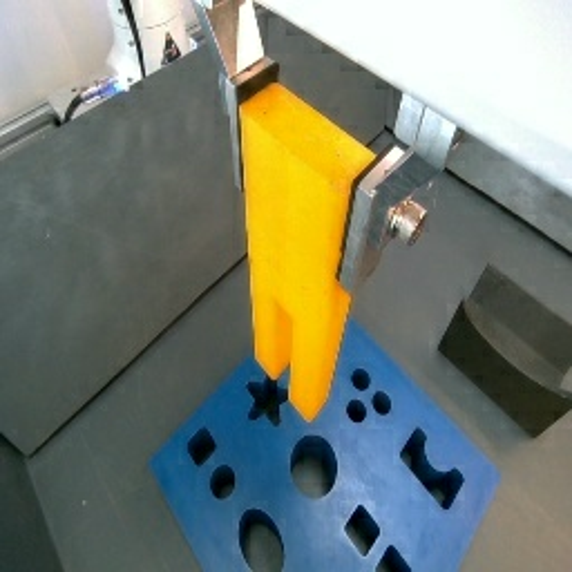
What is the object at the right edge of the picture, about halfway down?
A dark grey block with a curved face
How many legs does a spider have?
A spider has eight legs.
What's the camera's distance to the surface at (240,445) (m)?
0.321m
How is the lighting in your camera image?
Bright enough to see clearly
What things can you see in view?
Gripper jaws, yellow-orange forked piece, blue board with holes, dark grey block, grey panels
From the camera, how far is the blue block at pixel (338,459) (m)?
0.314m
